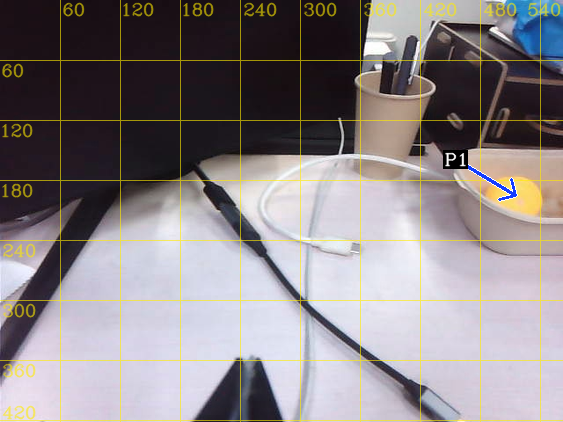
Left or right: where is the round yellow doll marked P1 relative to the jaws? Right
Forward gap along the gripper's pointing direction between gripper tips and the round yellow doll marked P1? About 23.5 cm
